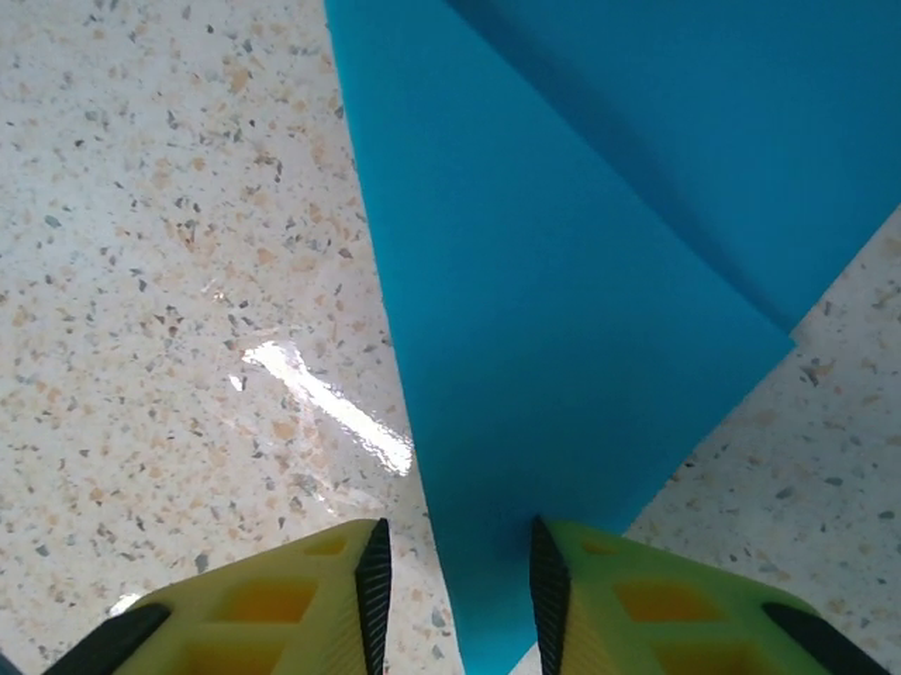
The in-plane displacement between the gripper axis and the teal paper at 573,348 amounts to 21 millimeters right and 26 millimeters up.
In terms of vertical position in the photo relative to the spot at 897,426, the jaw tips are further down.
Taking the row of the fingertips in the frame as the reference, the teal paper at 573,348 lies above it.
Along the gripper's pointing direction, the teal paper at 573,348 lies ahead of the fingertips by 24 millimeters.
